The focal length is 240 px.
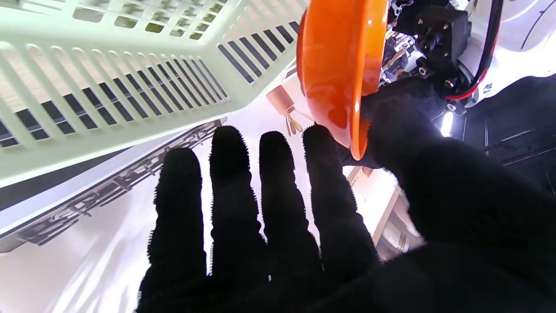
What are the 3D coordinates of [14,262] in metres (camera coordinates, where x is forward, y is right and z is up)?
(0.350, -0.404, -0.163)

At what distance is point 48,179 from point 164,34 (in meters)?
0.322

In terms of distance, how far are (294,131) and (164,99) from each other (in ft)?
1.594

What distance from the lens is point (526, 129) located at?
2.825 m

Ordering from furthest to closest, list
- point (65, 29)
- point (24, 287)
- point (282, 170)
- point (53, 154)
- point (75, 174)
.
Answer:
point (75, 174) → point (24, 287) → point (65, 29) → point (53, 154) → point (282, 170)

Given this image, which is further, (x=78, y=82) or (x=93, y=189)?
(x=93, y=189)

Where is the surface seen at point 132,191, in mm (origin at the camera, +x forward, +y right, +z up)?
(487, -307, -75)

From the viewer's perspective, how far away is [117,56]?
0.324 m

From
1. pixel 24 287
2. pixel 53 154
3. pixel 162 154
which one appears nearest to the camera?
pixel 53 154

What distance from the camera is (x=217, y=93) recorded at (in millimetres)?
460

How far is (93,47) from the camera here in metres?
0.292

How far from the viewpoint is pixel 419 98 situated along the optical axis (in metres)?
0.237

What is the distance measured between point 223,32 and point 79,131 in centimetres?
30.5

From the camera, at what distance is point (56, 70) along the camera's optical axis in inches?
9.67

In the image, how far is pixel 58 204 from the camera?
40.4 cm

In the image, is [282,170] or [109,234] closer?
[282,170]

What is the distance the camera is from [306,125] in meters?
0.826

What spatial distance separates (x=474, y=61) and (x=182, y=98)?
396 millimetres

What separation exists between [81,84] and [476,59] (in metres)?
0.424

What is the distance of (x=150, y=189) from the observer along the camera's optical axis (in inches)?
20.02

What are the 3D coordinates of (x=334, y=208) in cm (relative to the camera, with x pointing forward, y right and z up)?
(10.3, 2.3, -2.3)

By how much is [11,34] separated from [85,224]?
0.328 metres

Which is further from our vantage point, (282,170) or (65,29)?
(65,29)
